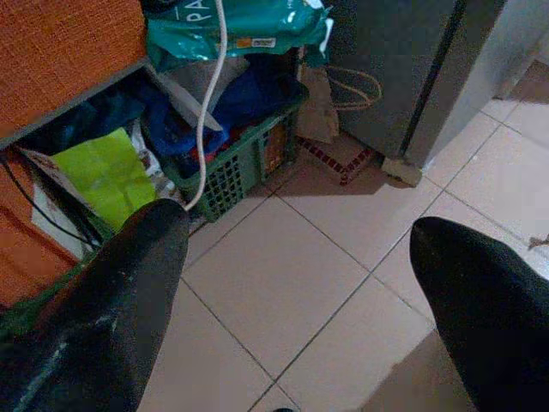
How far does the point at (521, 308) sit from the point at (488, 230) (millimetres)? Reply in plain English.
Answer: Around 846 mm.
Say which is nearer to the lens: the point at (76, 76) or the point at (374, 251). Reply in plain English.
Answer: The point at (76, 76), by the look of it.
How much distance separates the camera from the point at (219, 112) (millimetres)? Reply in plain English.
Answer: It's roughly 623 mm from the lens.
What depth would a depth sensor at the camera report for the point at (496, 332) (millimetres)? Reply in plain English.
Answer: 66 mm.
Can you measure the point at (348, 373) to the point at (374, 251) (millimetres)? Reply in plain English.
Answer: The distance is about 260 mm.
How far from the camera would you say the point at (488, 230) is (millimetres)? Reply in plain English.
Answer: Looks like 786 mm.
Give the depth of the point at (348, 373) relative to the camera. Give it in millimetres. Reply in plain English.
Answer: 661 mm or so.
